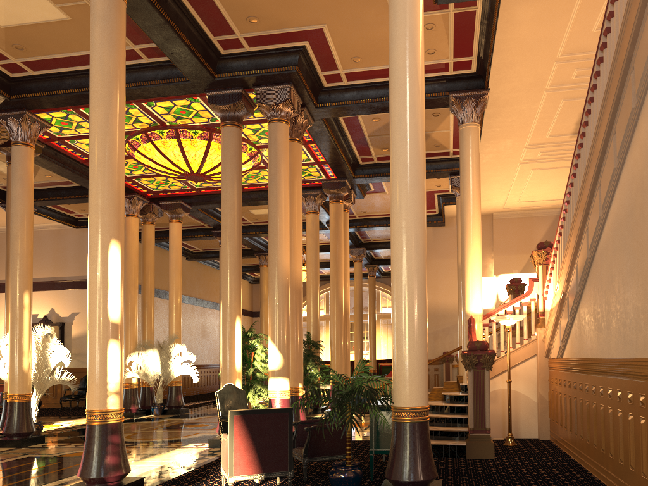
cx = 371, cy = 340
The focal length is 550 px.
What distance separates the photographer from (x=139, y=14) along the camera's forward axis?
7090 millimetres

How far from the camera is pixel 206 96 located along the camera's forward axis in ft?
32.5

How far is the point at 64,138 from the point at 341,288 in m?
6.82

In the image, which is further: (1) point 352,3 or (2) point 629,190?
(1) point 352,3

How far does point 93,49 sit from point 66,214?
13.3 metres

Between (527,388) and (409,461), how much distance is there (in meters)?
4.78

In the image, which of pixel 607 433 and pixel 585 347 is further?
pixel 585 347

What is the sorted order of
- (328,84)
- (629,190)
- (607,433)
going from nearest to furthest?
(629,190) < (607,433) < (328,84)

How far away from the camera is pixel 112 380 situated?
5717mm

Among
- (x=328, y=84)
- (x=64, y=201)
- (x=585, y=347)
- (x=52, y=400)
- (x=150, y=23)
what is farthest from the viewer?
(x=52, y=400)

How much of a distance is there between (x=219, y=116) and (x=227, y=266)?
2599 mm

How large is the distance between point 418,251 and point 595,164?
2.24 metres

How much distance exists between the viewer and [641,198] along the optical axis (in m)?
4.67

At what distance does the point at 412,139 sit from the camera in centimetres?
527

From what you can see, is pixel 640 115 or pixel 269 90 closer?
pixel 640 115

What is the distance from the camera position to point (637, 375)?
4.79 m

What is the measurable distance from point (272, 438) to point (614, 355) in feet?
11.5

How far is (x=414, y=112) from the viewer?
5.29 metres

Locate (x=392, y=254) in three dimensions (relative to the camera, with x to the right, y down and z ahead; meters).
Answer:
(0.23, -0.84, 5.35)

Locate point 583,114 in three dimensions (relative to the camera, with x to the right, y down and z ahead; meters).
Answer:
(2.44, -2.60, 6.30)

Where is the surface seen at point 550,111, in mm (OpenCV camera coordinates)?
(3641, -4643, 11108)

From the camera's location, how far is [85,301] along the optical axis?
18.7 meters

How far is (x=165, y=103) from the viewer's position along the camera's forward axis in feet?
33.2
